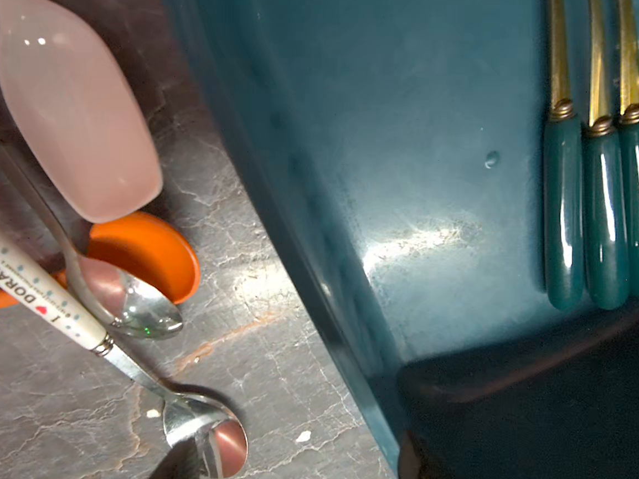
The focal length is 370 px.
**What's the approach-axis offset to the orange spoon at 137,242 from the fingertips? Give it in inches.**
2.4

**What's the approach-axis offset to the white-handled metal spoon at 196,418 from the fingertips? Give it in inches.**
2.4

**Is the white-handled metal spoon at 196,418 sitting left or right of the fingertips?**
left

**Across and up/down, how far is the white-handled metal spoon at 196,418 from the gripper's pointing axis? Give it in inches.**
left: 1.9, down: 2.3

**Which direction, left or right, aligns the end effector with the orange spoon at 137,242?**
left

